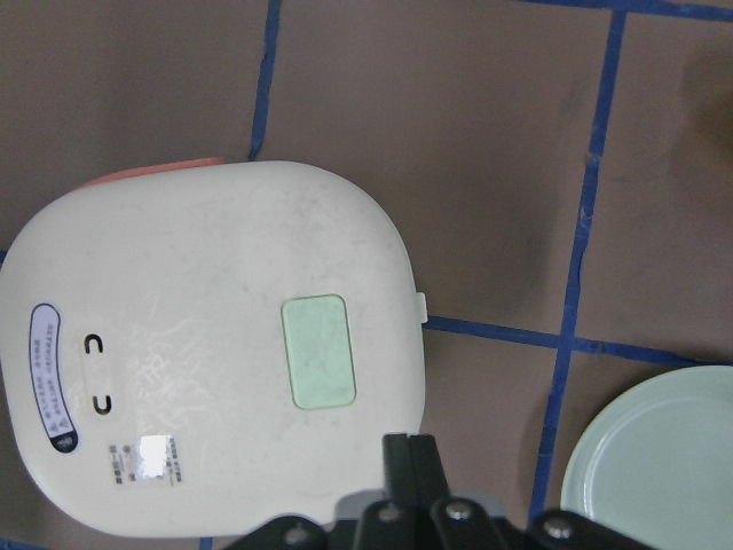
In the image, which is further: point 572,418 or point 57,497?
point 572,418

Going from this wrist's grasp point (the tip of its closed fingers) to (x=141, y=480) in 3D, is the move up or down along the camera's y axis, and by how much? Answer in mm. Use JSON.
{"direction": "down", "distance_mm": 27}

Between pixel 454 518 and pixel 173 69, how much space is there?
39.3 cm

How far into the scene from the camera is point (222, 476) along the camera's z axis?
217 mm

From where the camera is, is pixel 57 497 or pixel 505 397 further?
pixel 505 397

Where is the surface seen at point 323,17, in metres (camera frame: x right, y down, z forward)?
(-0.037, -0.186, 0.388)

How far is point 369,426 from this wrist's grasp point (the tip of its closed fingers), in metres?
0.056

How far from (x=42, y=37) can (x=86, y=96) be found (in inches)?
2.32

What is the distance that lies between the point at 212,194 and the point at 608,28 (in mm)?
309

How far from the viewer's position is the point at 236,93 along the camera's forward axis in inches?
15.64

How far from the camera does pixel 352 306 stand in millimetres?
210

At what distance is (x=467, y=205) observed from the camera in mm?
385

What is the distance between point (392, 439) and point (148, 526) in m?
0.139

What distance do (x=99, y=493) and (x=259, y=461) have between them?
73mm

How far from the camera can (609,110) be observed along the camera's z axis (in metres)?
0.372

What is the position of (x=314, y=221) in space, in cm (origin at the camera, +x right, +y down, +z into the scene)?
(-2.3, -2.0, 21.0)

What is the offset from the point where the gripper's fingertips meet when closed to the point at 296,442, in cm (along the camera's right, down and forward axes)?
(-4.2, 0.9, 5.4)

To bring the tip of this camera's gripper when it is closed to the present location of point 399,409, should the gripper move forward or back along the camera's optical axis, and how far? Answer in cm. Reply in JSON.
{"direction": "forward", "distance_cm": 5.7}

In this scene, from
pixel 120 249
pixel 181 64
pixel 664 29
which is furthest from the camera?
pixel 181 64

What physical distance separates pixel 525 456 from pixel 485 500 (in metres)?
0.044

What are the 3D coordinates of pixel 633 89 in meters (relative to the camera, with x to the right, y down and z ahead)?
(0.182, -0.127, 0.369)

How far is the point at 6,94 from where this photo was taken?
1.361 feet

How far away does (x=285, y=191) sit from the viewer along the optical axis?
0.212m

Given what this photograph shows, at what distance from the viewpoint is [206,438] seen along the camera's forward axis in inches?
8.49

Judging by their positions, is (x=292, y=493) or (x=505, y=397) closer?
(x=292, y=493)

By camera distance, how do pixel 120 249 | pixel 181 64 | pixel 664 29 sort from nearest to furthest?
pixel 120 249 → pixel 664 29 → pixel 181 64

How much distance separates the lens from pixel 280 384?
0.212m
